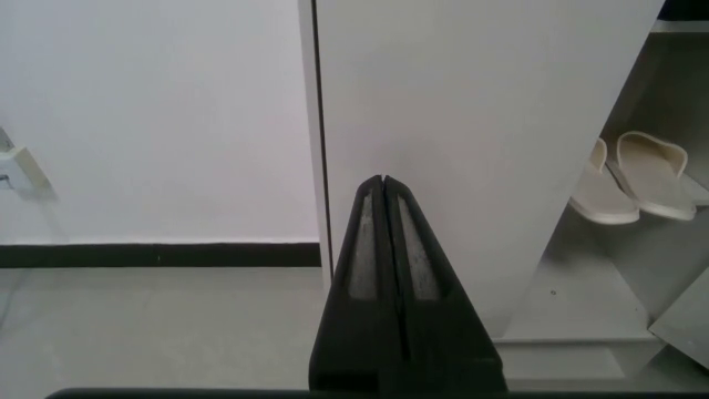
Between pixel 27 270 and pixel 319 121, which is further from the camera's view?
pixel 27 270

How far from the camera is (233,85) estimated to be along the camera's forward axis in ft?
2.029

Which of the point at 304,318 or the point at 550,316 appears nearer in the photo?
the point at 550,316

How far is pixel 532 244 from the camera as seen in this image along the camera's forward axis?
0.442 metres

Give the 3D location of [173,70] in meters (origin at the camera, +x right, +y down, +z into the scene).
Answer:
(-0.299, -0.223, 0.602)

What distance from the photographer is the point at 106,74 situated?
23.90 inches

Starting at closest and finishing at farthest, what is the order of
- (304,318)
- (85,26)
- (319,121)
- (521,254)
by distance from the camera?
(319,121)
(521,254)
(85,26)
(304,318)

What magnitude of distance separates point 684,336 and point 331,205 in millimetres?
593

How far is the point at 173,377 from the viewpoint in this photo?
2.337 ft

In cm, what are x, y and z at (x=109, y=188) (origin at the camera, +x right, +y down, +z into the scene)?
(-51.3, -3.2, 75.9)

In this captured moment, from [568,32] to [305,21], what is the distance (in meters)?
0.208

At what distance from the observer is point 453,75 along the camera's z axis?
305mm

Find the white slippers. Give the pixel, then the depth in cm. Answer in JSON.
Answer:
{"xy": [632, 177], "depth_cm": 50.0}

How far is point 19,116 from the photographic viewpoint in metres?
0.656

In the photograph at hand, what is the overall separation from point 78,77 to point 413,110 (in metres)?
0.607

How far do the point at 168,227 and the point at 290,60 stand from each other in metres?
0.493

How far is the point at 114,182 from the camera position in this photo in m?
0.748

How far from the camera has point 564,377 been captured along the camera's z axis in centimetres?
69.2
